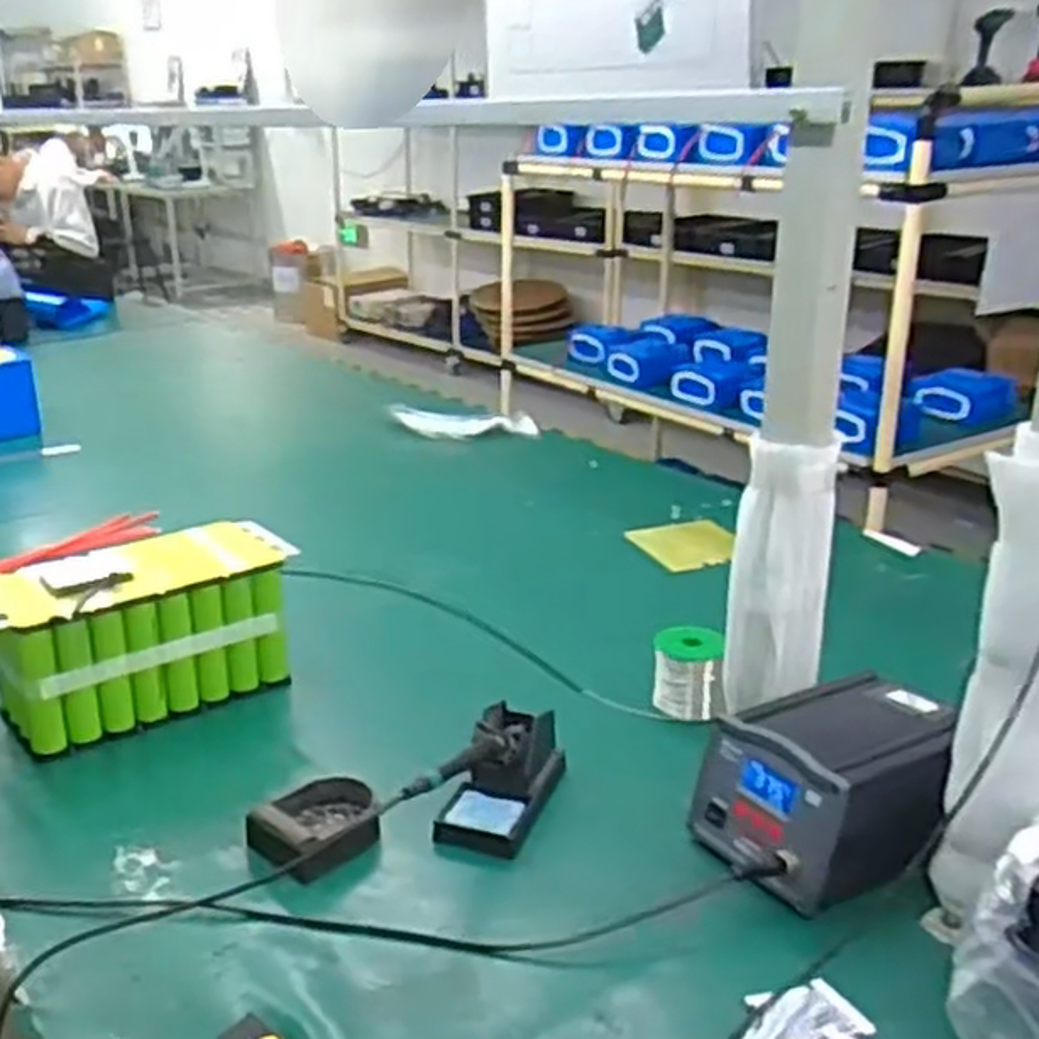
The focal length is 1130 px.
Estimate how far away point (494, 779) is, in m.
0.941
